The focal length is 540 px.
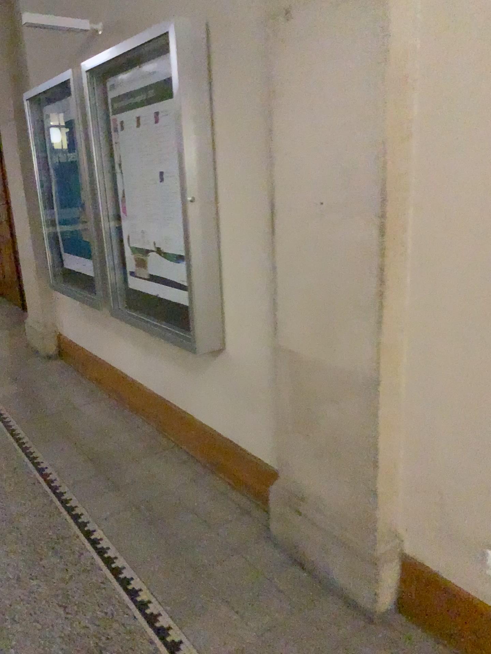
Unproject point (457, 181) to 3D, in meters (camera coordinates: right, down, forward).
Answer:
(0.60, -0.39, 1.52)

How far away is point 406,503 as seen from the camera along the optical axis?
74.4 inches

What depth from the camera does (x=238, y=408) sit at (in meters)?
2.73

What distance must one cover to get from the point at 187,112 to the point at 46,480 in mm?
2012

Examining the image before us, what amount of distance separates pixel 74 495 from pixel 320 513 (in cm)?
133

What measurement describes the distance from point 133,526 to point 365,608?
109cm

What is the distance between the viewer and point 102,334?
13.6ft

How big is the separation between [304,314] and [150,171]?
1.37 meters

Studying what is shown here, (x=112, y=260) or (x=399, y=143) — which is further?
(x=112, y=260)

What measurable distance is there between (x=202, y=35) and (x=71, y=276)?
8.08 ft

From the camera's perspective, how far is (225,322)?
269cm

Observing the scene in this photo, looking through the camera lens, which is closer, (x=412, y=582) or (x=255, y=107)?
(x=412, y=582)

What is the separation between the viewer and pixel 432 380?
1724 millimetres

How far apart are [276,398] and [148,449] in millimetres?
1266

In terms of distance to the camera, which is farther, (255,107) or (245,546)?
(245,546)

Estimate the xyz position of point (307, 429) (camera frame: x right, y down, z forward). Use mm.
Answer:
(242, 424, 2102)

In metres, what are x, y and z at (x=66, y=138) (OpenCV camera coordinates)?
(-1.25, -1.28, 3.82)

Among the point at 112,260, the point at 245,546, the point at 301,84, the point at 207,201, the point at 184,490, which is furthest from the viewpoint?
the point at 112,260

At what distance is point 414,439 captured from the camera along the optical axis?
72.1 inches

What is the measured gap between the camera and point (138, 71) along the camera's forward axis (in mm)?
2789

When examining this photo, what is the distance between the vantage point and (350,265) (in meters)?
1.76

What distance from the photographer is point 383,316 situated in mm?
1688

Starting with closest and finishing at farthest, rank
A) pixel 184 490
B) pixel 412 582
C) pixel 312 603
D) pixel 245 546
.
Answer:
pixel 412 582 < pixel 312 603 < pixel 245 546 < pixel 184 490
